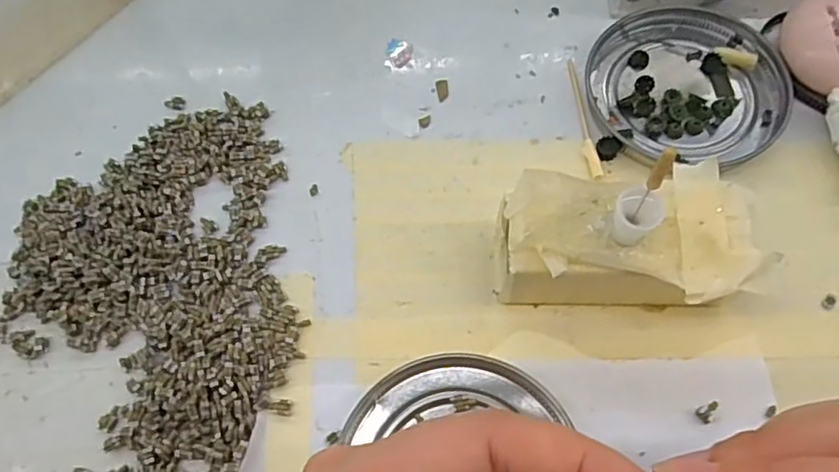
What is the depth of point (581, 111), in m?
0.262
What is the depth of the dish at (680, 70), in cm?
26.6
